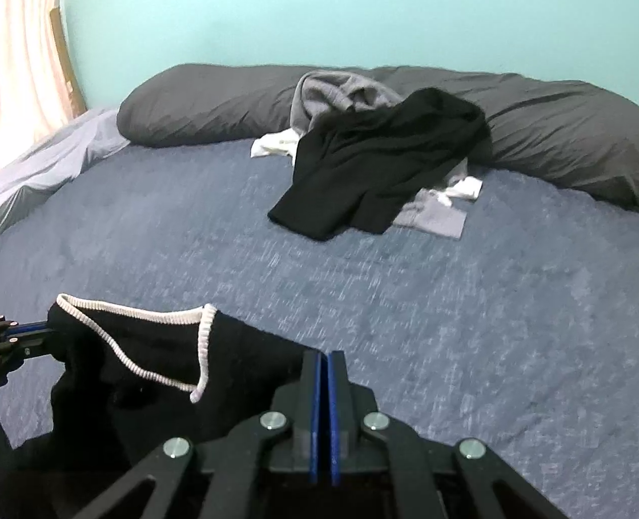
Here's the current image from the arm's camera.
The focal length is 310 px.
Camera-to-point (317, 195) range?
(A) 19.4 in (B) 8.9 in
(A) 19.4 in
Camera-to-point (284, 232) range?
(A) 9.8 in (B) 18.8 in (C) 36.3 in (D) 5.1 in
(B) 18.8 in
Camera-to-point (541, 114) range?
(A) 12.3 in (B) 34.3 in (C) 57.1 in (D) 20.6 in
(D) 20.6 in
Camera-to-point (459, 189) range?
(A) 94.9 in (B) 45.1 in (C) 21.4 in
(C) 21.4 in
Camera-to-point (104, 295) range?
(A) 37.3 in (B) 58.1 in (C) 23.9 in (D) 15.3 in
(D) 15.3 in
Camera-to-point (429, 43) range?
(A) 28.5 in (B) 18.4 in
(A) 28.5 in
